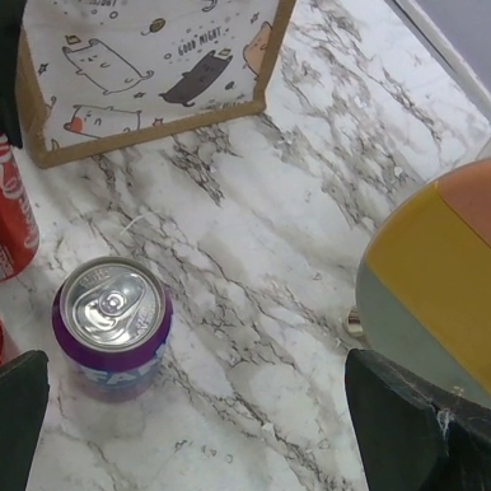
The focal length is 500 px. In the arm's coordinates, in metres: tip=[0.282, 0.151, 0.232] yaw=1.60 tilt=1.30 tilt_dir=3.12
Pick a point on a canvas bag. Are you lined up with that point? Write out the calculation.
Canvas bag: at (154, 66)
Going straight down, the gripper lands at: (146, 450)
Error right in the image: about -0.014 m
Error up in the image: about 0.257 m
Image right, in the arm's axes = (cos(yaw), sin(yaw)) = (cos(1.60), sin(1.60)) = (-0.029, 1.000)
Image up, in the arm's axes = (-sin(yaw), cos(yaw)) = (-1.000, -0.029)
Move = error right * image right + error up * image up = -0.014 * (-0.029, 1.000) + 0.257 * (-1.000, -0.029) = (-0.257, -0.021) m
Target = tip + move = (0.282, 0.151) + (-0.257, -0.021) = (0.025, 0.130) m
Distance to move = sqrt((-0.257)^2 + (-0.021)^2) = 0.258 m
Lined up (within 0.02 m)? 0.258 >= 0.02, so no
